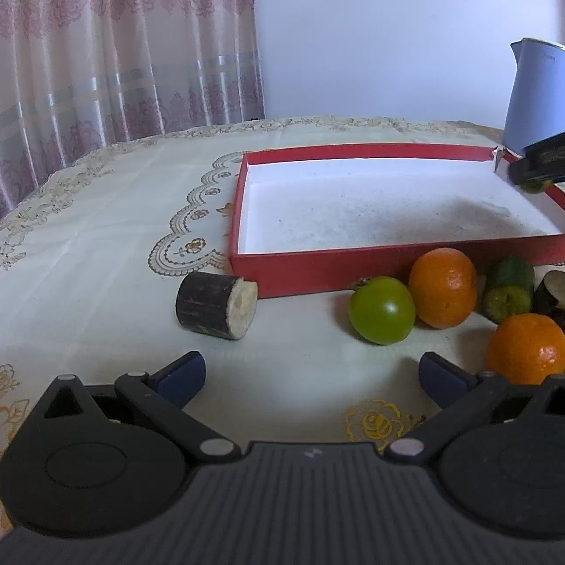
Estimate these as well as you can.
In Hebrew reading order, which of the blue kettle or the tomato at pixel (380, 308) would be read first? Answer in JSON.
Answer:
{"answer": "the blue kettle"}
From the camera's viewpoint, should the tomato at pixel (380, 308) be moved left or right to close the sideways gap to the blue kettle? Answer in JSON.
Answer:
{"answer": "right"}
